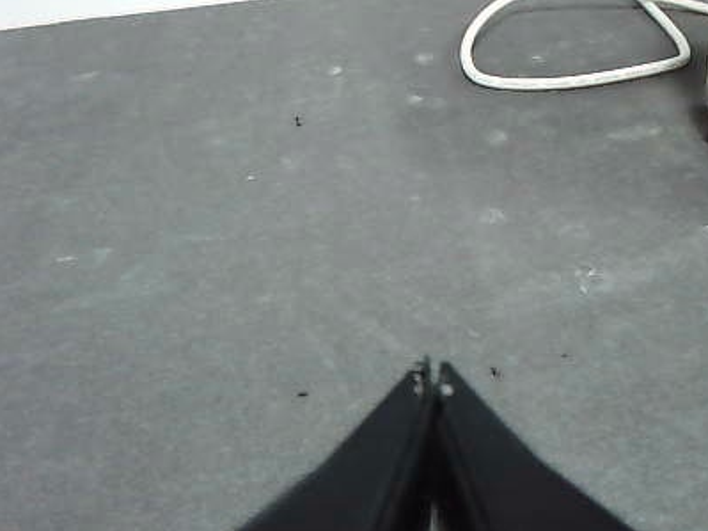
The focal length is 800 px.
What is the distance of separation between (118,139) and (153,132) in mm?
21

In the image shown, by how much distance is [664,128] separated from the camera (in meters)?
0.440

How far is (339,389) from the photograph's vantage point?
0.307m

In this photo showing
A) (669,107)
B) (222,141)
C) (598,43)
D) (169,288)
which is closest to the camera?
(169,288)

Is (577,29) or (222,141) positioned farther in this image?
(577,29)

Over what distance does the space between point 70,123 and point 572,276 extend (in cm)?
35.7

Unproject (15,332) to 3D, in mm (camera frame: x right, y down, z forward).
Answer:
(-144, 28, 364)

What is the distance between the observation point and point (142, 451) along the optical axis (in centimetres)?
29.8

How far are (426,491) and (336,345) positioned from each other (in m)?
0.213

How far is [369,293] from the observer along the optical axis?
35.3cm

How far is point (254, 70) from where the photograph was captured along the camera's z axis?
585 mm

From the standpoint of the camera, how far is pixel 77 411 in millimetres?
319

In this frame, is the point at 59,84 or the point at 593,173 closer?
the point at 593,173

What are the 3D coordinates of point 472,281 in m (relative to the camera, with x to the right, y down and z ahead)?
(0.052, 0.007, 0.350)

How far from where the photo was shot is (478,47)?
576 millimetres

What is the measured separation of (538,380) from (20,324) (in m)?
0.225

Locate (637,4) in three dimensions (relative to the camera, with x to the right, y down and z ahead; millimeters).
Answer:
(225, -207, 614)

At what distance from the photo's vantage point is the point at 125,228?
0.425m

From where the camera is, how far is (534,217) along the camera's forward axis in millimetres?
385

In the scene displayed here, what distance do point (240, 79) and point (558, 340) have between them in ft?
1.143

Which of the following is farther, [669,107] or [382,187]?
[669,107]

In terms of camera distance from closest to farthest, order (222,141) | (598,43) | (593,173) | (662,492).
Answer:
(662,492) → (593,173) → (222,141) → (598,43)

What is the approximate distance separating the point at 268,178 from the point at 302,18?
27.0cm
